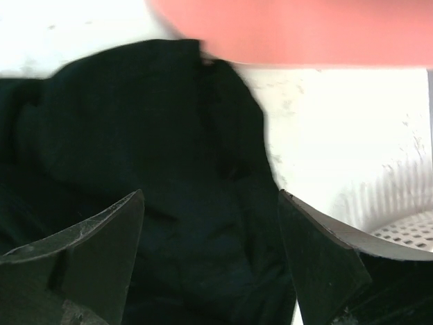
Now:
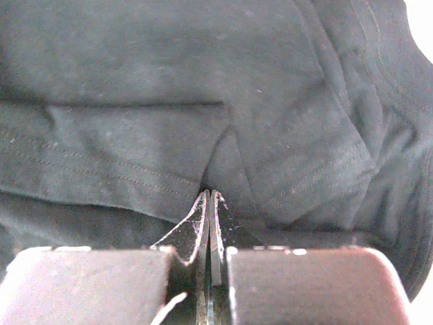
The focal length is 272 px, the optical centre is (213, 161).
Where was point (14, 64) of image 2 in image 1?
out of view
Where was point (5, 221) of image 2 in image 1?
out of view
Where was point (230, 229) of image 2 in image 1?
on the gripper
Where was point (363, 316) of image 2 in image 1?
on the gripper
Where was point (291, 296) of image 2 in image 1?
on the gripper
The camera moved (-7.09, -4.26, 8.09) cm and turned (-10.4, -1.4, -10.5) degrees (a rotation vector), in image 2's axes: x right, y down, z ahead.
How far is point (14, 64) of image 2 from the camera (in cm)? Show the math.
In image 1: out of view, so can't triangulate
Depth by eye ≈ 12.0 cm
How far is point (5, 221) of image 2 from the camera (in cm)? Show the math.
In image 1: out of view, so can't triangulate
Depth by eye ≈ 12.5 cm
